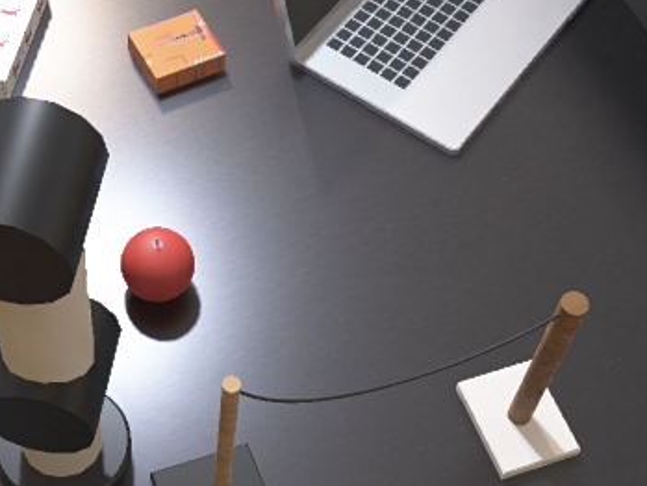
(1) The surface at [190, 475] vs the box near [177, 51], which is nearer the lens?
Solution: the surface at [190, 475]
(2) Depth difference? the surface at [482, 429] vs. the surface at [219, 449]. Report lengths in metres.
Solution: 0.20 meters behind.
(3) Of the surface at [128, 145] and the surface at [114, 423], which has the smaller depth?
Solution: The surface at [114, 423], it seems.
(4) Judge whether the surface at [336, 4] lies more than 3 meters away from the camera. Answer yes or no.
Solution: no
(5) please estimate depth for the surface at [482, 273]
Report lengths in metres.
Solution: I'd estimate 1.49 meters.
